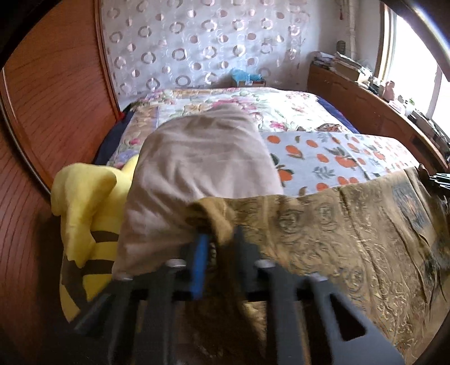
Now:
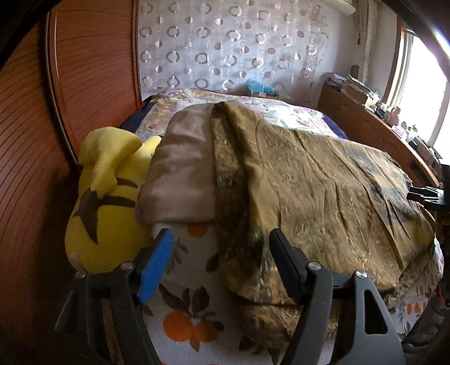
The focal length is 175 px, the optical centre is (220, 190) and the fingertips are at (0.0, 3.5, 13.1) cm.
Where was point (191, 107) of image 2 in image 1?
[168, 125]
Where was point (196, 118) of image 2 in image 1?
[174, 148]
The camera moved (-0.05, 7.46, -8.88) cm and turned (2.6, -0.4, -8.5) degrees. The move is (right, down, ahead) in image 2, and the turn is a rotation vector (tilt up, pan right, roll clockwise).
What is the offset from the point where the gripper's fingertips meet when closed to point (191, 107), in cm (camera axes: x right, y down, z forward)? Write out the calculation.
Match in image 1: (168, 125)
Lens distortion: too large to triangulate
Depth by eye ≈ 30.2 cm
Right of the camera ≈ -5.4 cm
Down from the camera ≈ -15.8 cm
From the fingertips = (right, down, depth) - fingertips = (-5.4, -15.8, 30.2) - (0.0, 3.5, 13.1) = (-5.4, -19.3, 17.1) cm
Between the fingers? no
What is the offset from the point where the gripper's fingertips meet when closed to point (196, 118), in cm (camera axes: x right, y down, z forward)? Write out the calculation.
Match in image 1: (174, 148)
Lens distortion: too large to triangulate
Depth by eye ≈ 26.2 cm
Right of the camera ≈ -3.8 cm
Down from the camera ≈ -11.6 cm
From the fingertips = (right, down, depth) - fingertips = (-3.8, -11.6, 26.2) - (0.0, 3.5, 13.1) = (-3.8, -15.1, 13.1) cm
Between the fingers? no
